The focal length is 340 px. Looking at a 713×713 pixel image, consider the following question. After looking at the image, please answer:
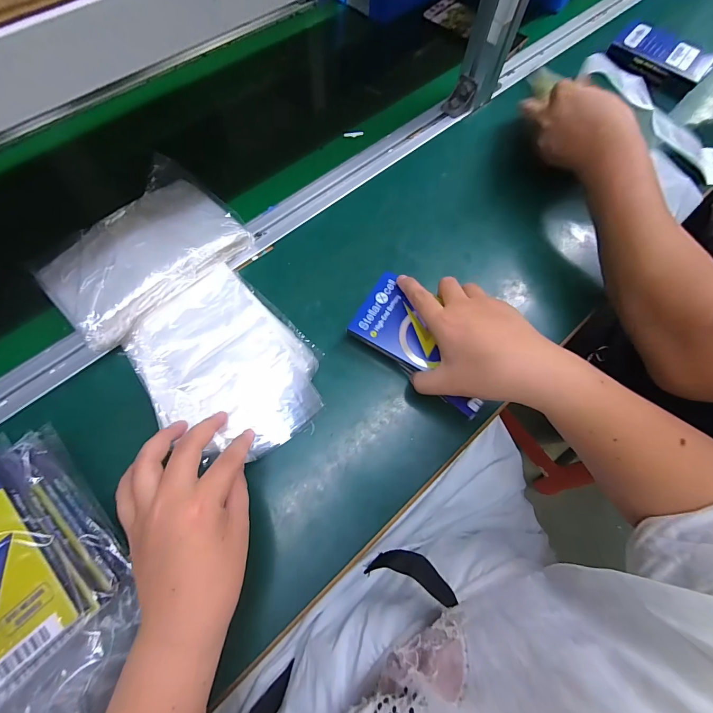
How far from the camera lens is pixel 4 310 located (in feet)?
1.397

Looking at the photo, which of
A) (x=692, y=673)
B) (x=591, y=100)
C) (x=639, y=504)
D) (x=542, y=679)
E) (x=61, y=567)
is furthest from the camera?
(x=591, y=100)

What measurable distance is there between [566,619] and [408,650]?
0.106 meters

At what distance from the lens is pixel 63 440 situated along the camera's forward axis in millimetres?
311

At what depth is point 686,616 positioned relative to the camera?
6.68 inches

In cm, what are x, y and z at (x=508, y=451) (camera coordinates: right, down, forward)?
(20.0, 12.4, 46.0)

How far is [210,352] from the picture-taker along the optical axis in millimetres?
325

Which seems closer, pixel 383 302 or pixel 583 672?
pixel 583 672

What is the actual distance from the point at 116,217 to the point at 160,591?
34.7cm

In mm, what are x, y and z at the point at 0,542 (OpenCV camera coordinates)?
(-229, 118, 225)

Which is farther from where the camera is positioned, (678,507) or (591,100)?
(591,100)

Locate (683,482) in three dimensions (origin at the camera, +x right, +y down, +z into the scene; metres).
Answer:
(0.226, 0.086, 0.242)

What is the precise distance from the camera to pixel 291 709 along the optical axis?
305mm

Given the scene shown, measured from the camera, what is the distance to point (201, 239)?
346mm

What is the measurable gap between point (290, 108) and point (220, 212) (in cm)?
51.9

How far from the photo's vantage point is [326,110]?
758 millimetres

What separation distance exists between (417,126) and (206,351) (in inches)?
16.26

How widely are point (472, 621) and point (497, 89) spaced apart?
0.641 m

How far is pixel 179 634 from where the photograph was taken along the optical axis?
20.8 centimetres

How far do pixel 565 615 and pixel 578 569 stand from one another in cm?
3.0

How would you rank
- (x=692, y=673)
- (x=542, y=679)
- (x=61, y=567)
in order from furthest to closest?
(x=61, y=567) > (x=542, y=679) > (x=692, y=673)

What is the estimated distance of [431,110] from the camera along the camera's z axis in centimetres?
47.1

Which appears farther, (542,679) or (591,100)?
(591,100)
